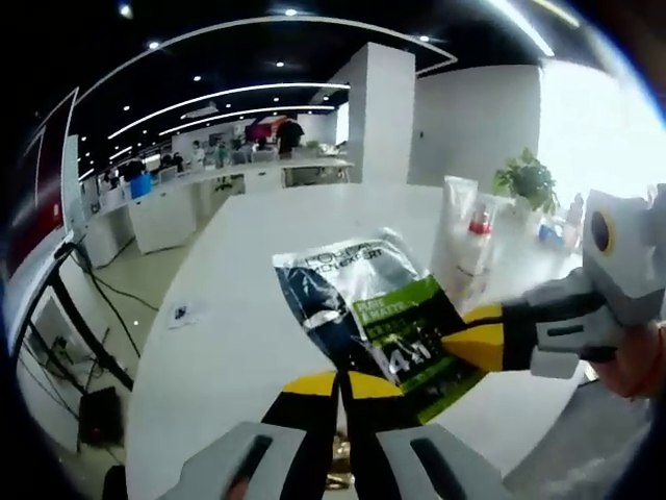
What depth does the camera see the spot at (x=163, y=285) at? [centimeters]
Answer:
It's roughly 151.3cm from the lens.
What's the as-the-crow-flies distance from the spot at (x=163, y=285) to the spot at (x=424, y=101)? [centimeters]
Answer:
It comes to 414.4cm.
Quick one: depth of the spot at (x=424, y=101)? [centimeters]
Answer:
It's 253.3cm away.
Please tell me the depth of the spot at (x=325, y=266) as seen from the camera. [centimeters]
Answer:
The spot at (x=325, y=266) sits about 16.9cm away.
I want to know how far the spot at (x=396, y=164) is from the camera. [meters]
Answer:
Somewhere near 2.556m.
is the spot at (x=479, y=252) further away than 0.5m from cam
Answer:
No.
